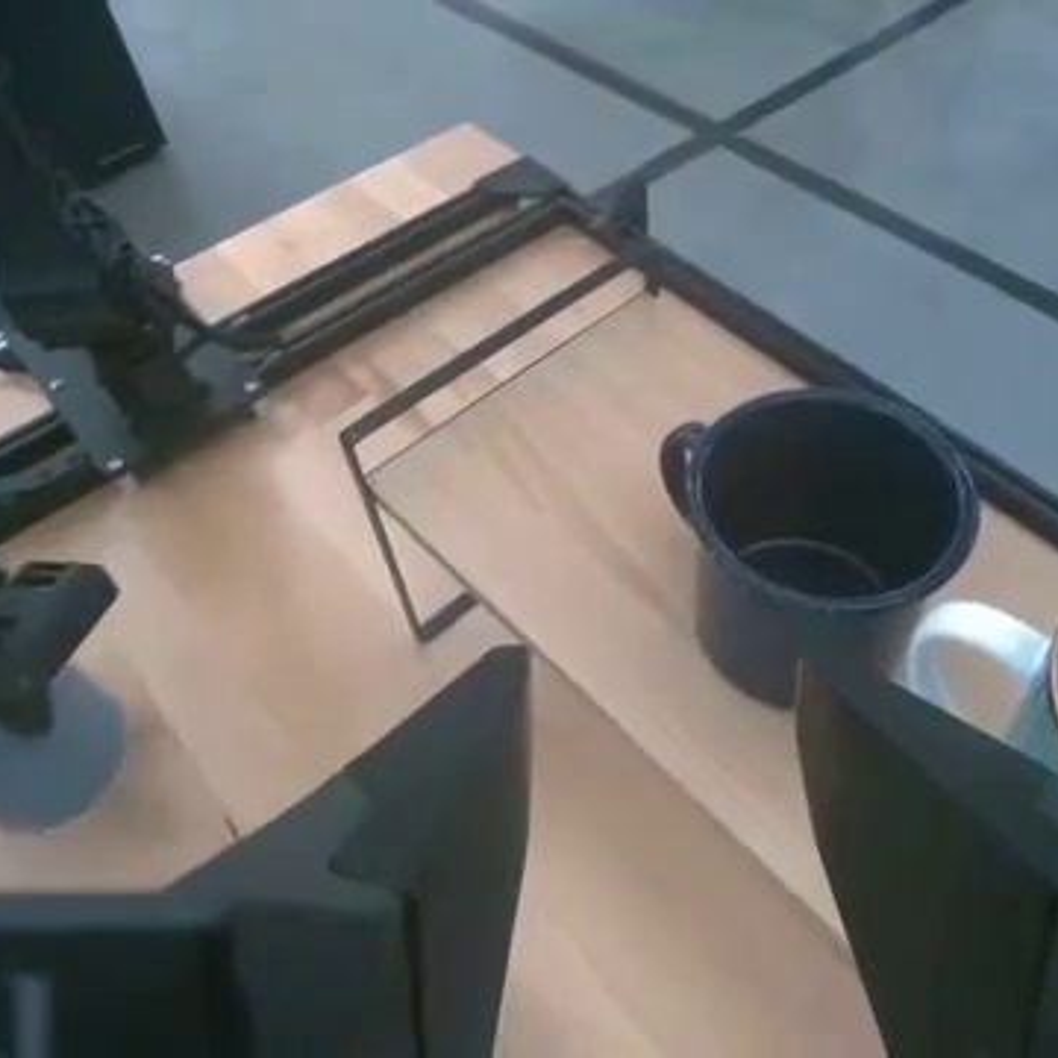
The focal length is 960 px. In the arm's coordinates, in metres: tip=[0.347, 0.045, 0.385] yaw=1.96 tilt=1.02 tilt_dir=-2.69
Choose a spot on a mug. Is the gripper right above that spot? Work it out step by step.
Mug: at (7, 747)
Where the gripper would land: below the image
Error right in the image ≈ -0.312 m
Error up in the image ≈ 0.135 m
Image right, in the arm's axes = (cos(yaw), sin(yaw)) = (cos(1.96), sin(1.96)) = (-0.379, 0.925)
Image up, in the arm's axes = (-sin(yaw), cos(yaw)) = (-0.925, -0.379)
Move = error right * image right + error up * image up = -0.312 * (-0.379, 0.925) + 0.135 * (-0.925, -0.379) = (-0.007, -0.340) m
Goal = tip + move = (0.347, 0.045) + (-0.007, -0.340) = (0.340, -0.295) m
Length of the move = sqrt((-0.007)^2 + (-0.340)^2) = 0.340 m
Lined up (within 0.02 m)? 0.340 >= 0.02, so no
